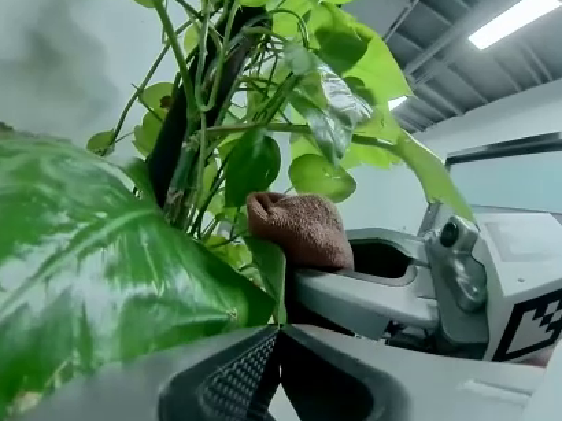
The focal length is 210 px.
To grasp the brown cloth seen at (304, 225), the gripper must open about 5.8 centimeters.
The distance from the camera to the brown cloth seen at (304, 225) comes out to 11.3 centimeters.
